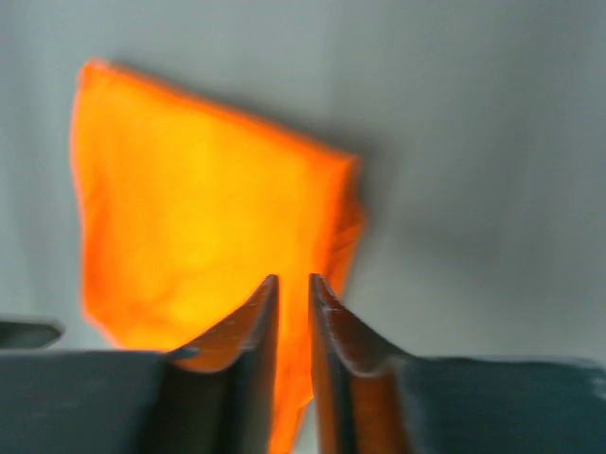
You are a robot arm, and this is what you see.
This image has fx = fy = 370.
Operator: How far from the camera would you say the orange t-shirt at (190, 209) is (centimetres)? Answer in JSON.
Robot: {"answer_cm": 22}
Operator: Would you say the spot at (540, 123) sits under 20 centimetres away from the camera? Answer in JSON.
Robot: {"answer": true}
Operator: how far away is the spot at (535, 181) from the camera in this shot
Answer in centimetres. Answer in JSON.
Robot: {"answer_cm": 13}
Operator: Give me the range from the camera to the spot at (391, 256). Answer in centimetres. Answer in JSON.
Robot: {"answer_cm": 17}
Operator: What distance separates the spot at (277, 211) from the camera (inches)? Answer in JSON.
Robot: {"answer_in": 7}
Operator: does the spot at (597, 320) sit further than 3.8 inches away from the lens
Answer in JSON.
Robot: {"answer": true}
